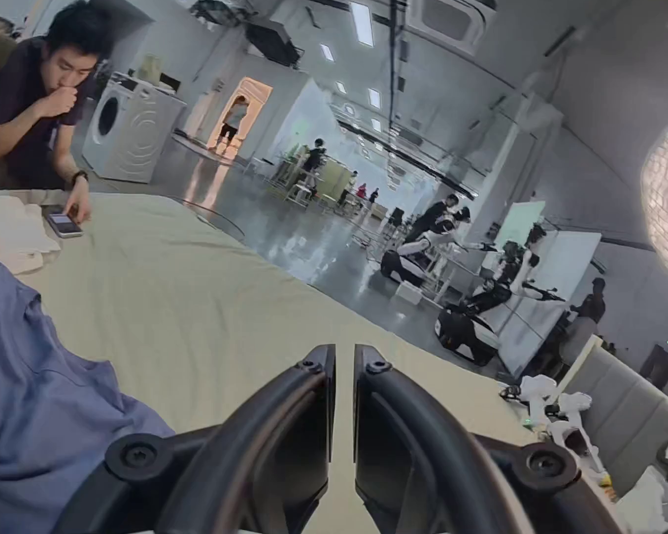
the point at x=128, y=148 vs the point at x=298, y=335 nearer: The point at x=298, y=335
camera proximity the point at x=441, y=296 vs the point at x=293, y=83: The point at x=441, y=296
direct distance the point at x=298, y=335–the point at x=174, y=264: 1.2 feet
